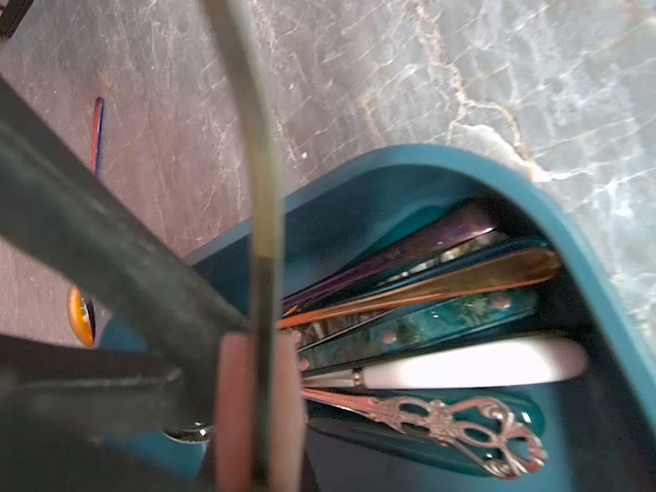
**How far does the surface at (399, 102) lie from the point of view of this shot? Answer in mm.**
195

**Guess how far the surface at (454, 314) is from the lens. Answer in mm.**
175

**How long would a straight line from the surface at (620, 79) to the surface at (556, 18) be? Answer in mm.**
31

